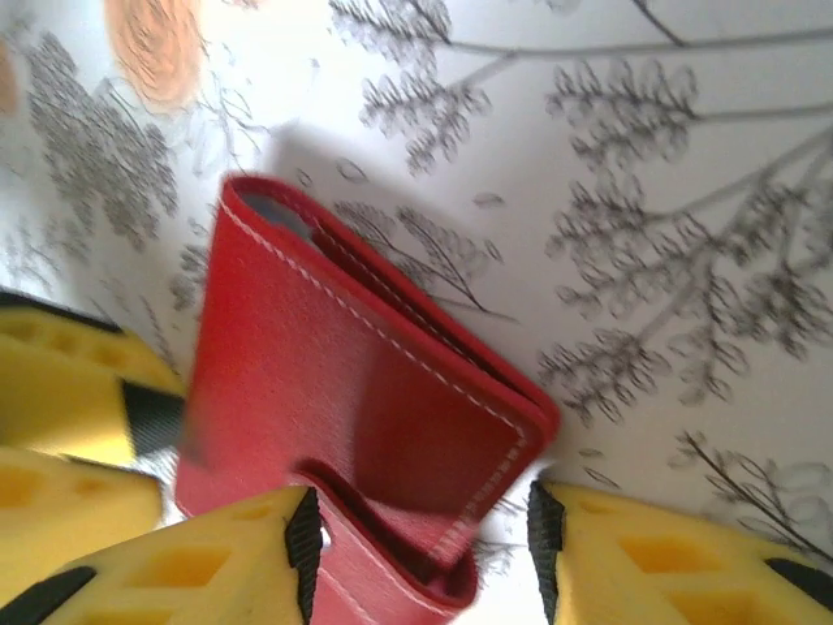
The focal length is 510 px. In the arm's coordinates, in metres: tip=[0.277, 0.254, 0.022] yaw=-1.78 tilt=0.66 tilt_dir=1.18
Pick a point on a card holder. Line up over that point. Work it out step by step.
Card holder: pixel (352, 404)
Spot straight below the gripper: (426, 505)
Gap right in the picture: about -0.013 m
Gap up in the picture: about 0.019 m
Picture right, in the arm's axes = (cos(yaw), sin(yaw)) = (cos(-1.78), sin(-1.78)) = (-0.208, -0.978)
Picture up, in the arm's axes = (-sin(yaw), cos(yaw)) = (0.978, -0.208)
Move = gap right * picture right + gap up * picture up = -0.013 * (-0.208, -0.978) + 0.019 * (0.978, -0.208) = (0.021, 0.009) m
Goal = tip + move = (0.277, 0.254) + (0.021, 0.009) = (0.298, 0.263) m
Length of the move = sqrt(0.021^2 + 0.009^2) = 0.023 m
Lined up before the move (within 0.02 m)? 0.023 >= 0.02, so no
